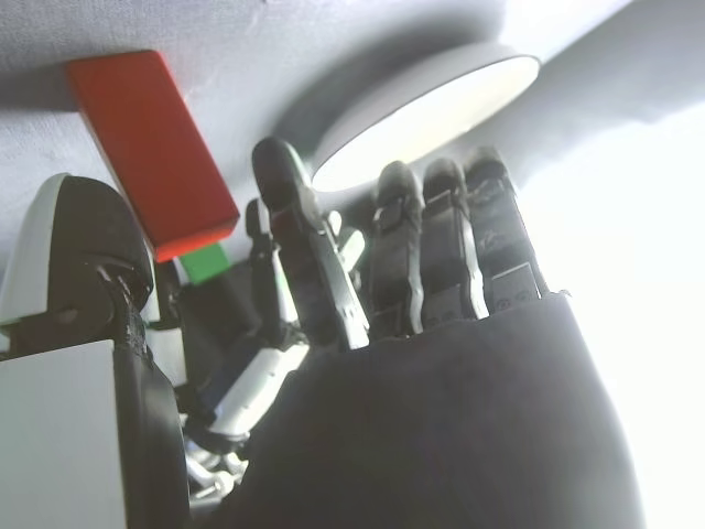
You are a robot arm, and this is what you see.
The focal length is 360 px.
Find the depth of point (209, 295). Give it in inches. Digits only.
Answer:
32.3
I need to know if point (427, 89) is closer than 4 inches to the camera.
Answer:
no
camera to point (163, 211) distance pls
Give it in inches. Digits only.
Answer:
4.2
